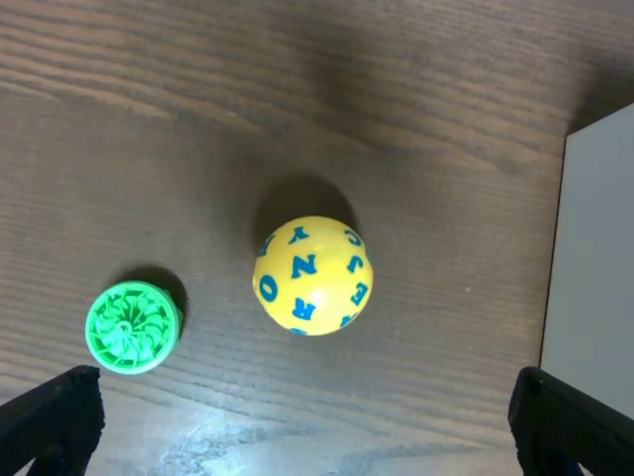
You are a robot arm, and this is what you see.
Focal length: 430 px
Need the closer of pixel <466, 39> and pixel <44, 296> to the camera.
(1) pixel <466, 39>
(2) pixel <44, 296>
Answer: 2
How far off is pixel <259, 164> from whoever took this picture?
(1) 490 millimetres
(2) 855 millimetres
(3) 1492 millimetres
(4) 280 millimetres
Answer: 4
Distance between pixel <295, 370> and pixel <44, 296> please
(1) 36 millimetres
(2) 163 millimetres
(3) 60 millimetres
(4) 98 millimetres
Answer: 2
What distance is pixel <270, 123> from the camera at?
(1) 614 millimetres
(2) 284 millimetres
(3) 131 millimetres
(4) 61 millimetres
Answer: 2
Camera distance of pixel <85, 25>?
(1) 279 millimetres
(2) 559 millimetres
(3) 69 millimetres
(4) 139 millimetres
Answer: 1
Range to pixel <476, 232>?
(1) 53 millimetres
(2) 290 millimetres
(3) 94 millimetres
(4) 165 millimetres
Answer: 2
